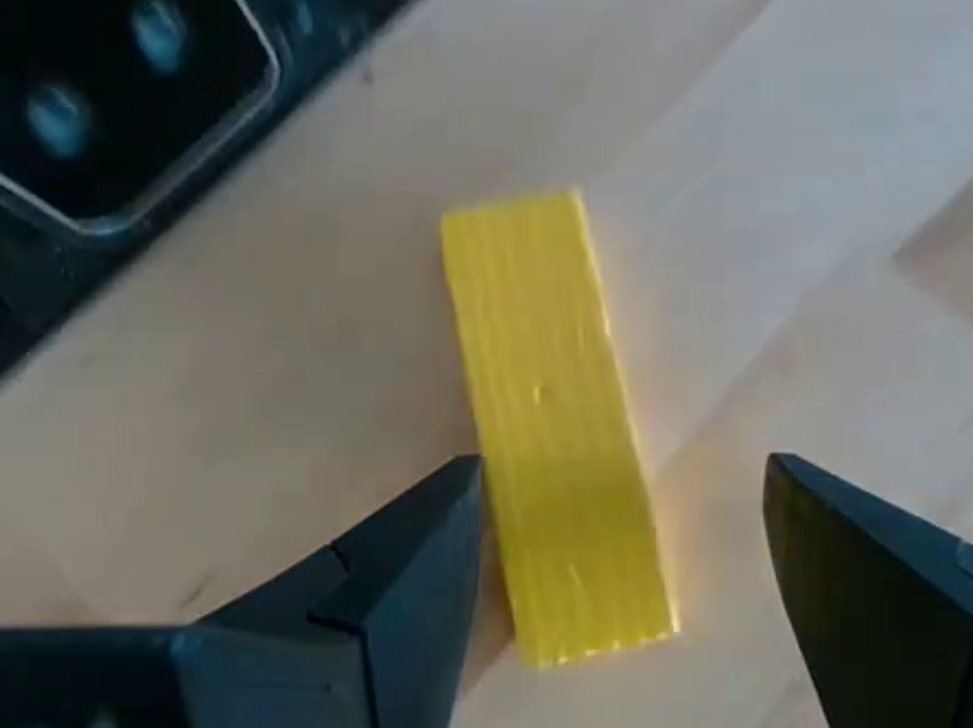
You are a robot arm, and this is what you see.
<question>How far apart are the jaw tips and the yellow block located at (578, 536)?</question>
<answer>1.2 centimeters</answer>
